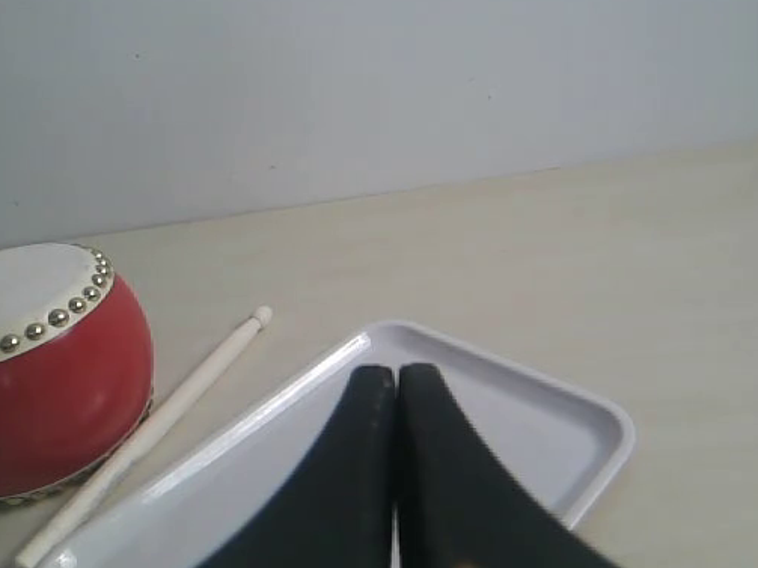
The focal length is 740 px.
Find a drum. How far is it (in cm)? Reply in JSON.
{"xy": [23, 369], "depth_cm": 37.6}
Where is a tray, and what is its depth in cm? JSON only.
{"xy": [573, 443], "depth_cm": 39.0}
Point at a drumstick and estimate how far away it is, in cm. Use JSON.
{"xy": [152, 434], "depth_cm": 43.8}
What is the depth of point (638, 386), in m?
0.419
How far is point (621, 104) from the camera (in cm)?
65.8
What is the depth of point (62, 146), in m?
0.661
